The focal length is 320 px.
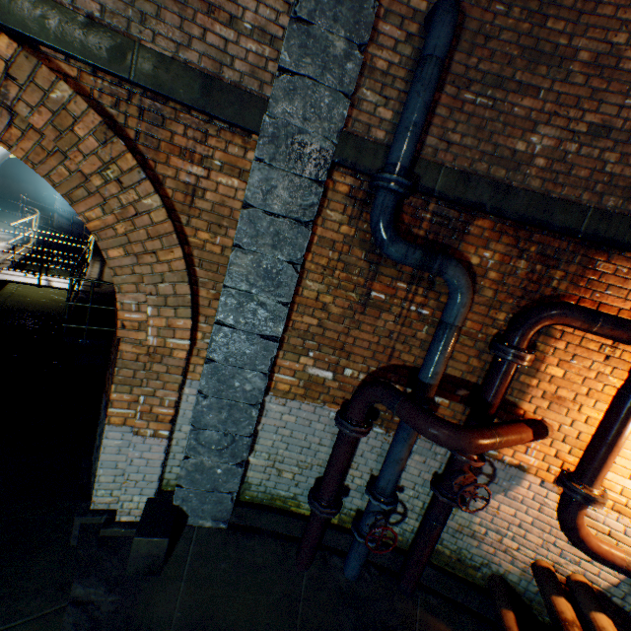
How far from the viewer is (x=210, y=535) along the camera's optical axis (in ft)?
11.8

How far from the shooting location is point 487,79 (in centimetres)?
293

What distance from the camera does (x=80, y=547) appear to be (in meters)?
3.21

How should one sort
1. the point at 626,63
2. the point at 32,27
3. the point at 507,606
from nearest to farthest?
the point at 32,27
the point at 626,63
the point at 507,606

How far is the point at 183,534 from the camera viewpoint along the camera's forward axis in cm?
354

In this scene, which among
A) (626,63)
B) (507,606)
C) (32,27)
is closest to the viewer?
(32,27)

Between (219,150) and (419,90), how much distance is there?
177 cm

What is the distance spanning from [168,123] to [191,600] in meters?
4.53

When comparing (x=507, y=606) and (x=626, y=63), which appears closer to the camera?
(x=626, y=63)

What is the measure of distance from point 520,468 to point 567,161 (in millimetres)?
3157

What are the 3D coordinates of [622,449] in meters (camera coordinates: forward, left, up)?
(3.11, -3.03, -1.32)

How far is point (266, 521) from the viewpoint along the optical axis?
383 cm

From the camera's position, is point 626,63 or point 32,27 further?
point 626,63

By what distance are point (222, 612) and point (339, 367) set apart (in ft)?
8.87

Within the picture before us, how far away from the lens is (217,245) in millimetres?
3080

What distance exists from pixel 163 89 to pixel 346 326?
2.65 m

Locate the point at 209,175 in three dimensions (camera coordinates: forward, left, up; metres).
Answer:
(2.91, 0.98, 1.29)

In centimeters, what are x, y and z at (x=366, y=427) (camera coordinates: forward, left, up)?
(318, -51, -113)

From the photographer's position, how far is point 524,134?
9.80 ft

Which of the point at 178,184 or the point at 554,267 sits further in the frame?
the point at 554,267

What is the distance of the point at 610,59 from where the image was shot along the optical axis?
2791mm

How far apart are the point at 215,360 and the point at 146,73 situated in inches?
97.7

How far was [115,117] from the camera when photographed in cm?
259
